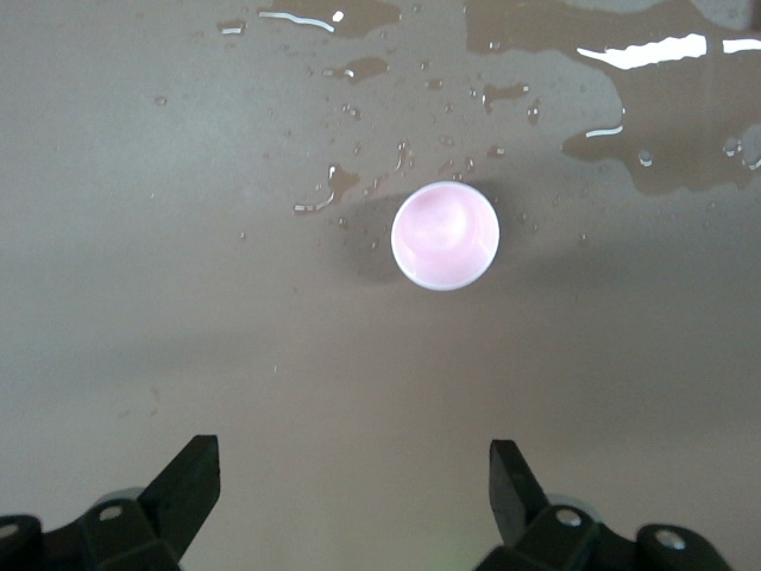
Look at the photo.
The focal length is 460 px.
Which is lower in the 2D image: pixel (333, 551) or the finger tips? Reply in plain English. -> Pixel (333, 551) is lower in the 2D image.
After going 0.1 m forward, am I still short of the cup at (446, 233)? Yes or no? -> Yes
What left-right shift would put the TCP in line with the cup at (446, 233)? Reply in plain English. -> It's 0.061 m right.
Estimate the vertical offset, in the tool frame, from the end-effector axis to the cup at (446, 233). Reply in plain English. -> Offset is 0.090 m up.
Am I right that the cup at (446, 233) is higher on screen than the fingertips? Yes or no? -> Yes.
